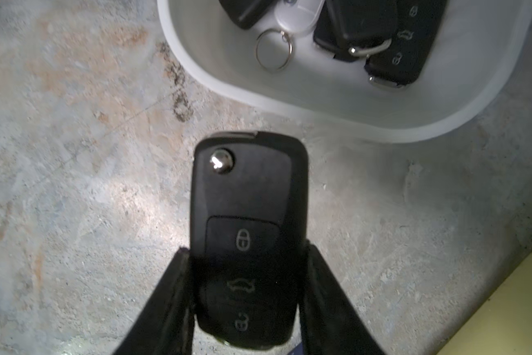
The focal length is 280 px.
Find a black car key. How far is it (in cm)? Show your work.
Position in the image: (250, 169)
Opposite edges: (245, 347), (250, 132)
Size in pixels = √((250 - 245)² + (347 - 132)²) = 215 px
True size ≈ 6.1 cm
Distance from the camera = focal length × true size / size in pixels = 280 × 6.1 / 215 = 7.9 cm
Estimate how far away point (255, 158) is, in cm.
7.8
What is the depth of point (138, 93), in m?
0.208
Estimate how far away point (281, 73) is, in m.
0.192
